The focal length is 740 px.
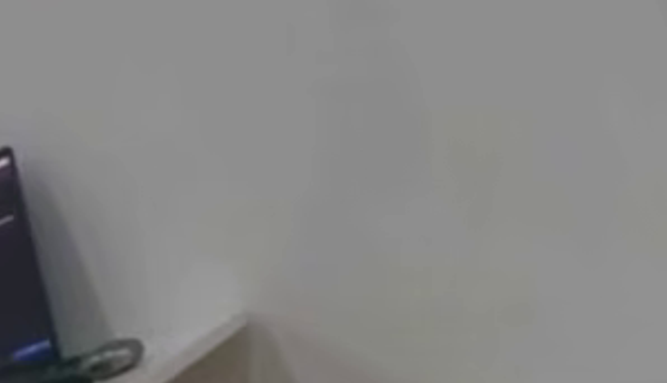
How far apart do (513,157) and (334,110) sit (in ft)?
0.602

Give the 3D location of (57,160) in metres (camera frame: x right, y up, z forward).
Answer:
(-0.312, 0.034, 0.866)

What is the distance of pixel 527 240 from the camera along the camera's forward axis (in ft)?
2.276

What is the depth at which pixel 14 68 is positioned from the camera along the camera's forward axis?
2.847 ft

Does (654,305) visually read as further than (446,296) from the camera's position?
No

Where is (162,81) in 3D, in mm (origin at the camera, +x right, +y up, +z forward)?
(-179, 115, 806)

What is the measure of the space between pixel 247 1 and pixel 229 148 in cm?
15.0

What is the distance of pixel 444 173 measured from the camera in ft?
2.340

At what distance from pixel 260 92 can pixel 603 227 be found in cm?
36.5

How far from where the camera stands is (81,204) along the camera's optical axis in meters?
0.862

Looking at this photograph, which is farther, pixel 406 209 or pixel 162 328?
pixel 162 328

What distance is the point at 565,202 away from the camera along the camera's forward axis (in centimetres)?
67.7

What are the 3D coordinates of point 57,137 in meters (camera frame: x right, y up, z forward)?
(-0.310, 0.059, 0.861)

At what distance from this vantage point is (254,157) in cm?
78.0

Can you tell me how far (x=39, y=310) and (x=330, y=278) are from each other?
1.084 ft

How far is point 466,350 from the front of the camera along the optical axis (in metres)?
0.728

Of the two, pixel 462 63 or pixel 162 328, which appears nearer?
pixel 462 63

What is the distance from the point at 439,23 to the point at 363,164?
154mm

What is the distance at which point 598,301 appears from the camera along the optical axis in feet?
2.222

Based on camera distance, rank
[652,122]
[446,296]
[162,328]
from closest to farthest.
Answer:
[652,122]
[446,296]
[162,328]

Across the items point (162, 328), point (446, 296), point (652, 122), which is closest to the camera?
point (652, 122)

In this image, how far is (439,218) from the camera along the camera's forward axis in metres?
0.721

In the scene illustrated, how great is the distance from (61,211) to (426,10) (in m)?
0.477
